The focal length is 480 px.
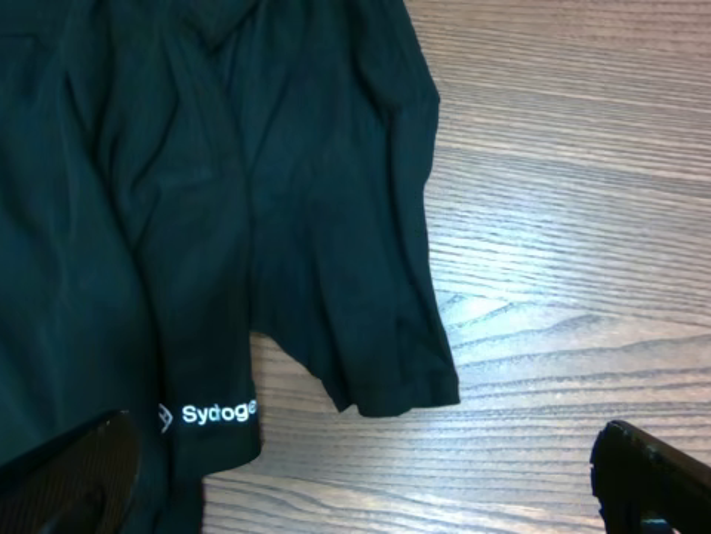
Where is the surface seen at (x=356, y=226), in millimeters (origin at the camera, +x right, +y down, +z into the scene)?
(0, -23, 270)

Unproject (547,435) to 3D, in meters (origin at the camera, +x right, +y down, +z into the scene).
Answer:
(0.115, 0.100, 0.283)

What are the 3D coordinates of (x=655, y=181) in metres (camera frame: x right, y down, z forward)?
(0.186, -0.053, 0.292)

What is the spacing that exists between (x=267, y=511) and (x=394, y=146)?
0.227m

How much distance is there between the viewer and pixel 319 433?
28.6 centimetres

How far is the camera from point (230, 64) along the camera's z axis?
28.7 centimetres

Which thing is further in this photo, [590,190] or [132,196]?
[590,190]

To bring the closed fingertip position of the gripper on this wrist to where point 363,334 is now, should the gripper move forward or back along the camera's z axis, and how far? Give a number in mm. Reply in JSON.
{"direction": "forward", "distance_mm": 165}

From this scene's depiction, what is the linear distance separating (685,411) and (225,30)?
357 mm

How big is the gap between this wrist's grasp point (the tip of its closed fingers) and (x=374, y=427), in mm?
200

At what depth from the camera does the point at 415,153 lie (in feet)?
0.930

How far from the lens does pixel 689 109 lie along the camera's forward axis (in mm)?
295

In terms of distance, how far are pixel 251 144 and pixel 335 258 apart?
8.5 centimetres

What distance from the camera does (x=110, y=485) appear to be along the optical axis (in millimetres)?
88

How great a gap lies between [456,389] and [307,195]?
0.462 ft

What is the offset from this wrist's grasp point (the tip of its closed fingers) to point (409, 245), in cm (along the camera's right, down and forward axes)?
(3.0, -4.6, 18.3)

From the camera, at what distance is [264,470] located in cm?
28.5

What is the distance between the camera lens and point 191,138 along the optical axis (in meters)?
0.282

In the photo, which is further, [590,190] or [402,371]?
[590,190]

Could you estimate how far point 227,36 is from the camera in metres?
0.288

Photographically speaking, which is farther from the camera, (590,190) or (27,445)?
(590,190)

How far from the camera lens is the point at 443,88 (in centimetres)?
30.0

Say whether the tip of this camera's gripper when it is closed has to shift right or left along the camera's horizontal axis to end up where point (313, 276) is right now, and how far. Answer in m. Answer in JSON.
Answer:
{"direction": "left", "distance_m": 0.026}

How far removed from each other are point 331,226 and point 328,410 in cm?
10.9

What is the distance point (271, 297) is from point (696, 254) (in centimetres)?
26.0
